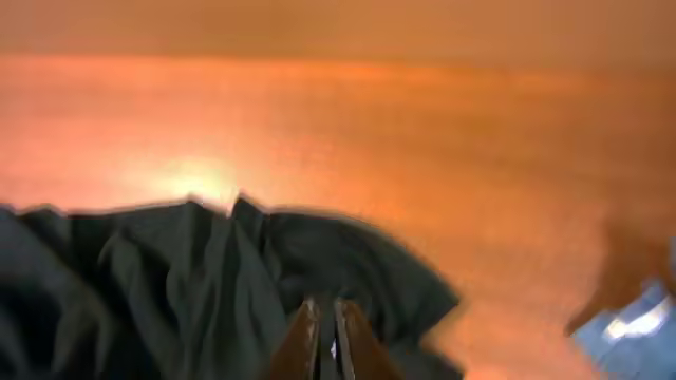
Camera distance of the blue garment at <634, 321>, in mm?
239 mm
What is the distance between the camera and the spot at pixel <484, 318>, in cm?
27.6 cm
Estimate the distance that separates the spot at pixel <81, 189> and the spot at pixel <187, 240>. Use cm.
19.9 cm
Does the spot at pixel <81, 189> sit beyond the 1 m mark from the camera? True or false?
false
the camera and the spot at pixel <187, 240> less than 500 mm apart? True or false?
true
